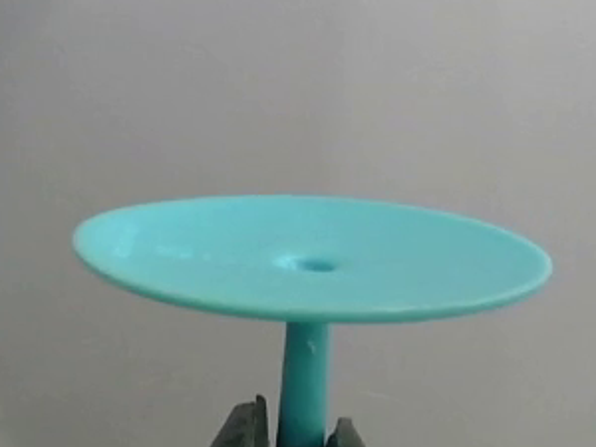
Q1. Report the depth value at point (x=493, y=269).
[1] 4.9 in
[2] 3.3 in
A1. [1] 4.9 in

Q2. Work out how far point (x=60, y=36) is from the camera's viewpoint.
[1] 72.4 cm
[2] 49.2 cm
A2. [1] 72.4 cm

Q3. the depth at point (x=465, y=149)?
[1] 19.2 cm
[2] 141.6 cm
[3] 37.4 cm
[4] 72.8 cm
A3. [4] 72.8 cm

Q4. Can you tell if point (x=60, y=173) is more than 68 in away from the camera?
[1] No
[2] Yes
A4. [1] No

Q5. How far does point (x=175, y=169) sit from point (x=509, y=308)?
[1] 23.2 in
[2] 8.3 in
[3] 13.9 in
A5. [3] 13.9 in

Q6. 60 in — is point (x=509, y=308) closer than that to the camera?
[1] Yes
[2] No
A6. [1] Yes

